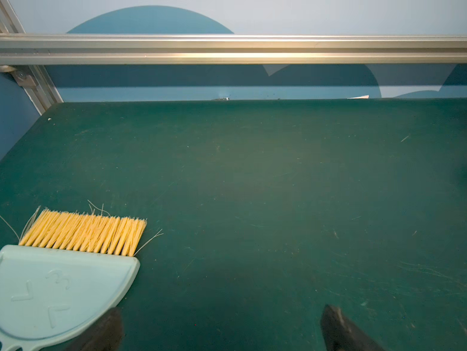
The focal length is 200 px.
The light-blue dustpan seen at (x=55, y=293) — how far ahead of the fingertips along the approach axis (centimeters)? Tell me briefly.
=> Approx. 4.0 cm.
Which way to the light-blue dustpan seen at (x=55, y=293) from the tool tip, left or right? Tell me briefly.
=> That's left.
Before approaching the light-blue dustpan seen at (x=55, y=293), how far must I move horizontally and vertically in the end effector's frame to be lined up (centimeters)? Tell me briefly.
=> You'd move 12.6 cm left and 4.4 cm down.
